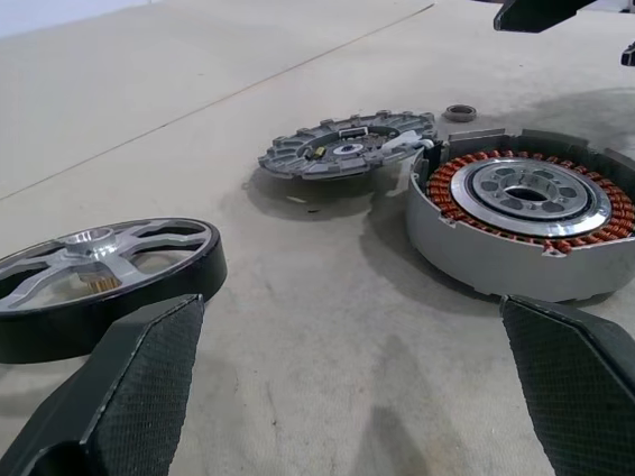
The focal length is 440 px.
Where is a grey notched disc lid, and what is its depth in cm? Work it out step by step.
Position in the image: (339, 148)
Endpoints: (261, 165), (435, 125)
Size in pixels = √((435 - 261)² + (165 - 125)²) = 179 px
Actual size ≈ 9.0 cm
Distance from the camera = focal length × actual size / size in pixels = 440 × 9.0 / 179 = 22.1 cm
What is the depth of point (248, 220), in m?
0.204
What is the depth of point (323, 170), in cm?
20.1
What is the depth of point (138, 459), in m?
0.067
